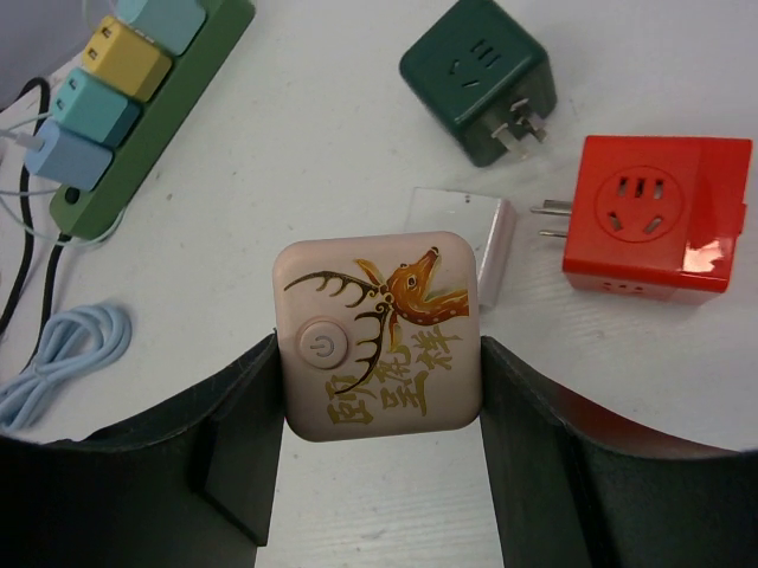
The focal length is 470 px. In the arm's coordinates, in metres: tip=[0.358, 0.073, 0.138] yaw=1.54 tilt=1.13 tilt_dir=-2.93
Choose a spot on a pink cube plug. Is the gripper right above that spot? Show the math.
Pink cube plug: at (379, 308)
Spot straight below the gripper: (384, 347)
Offset right in the picture ~ 0.012 m
Offset up in the picture ~ 0.008 m
Picture right, in the arm's axes = (cos(yaw), sin(yaw)) = (cos(1.54), sin(1.54)) = (0.031, 1.000)
Picture up, in the arm's axes = (-sin(yaw), cos(yaw)) = (-1.000, 0.031)
Move = offset right * picture right + offset up * picture up = 0.012 * (0.031, 1.000) + 0.008 * (-1.000, 0.031) = (-0.008, 0.012) m
Target = tip + move = (0.358, 0.073) + (-0.008, 0.012) = (0.350, 0.085) m
Length of the move = sqrt((-0.008)**2 + 0.012**2) = 0.014 m
Lined up (within 0.02 m)? 0.014 < 0.02, so yes
